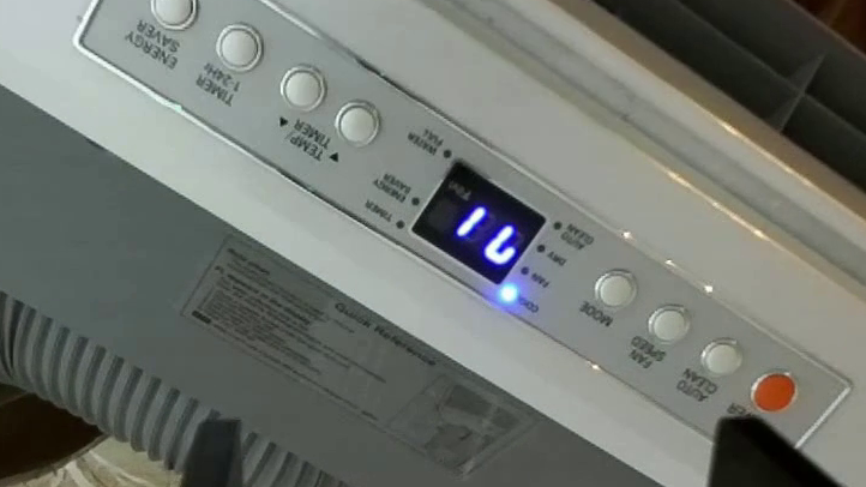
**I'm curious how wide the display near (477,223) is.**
approx. 4cm

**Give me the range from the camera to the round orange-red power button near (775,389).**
approx. 34cm

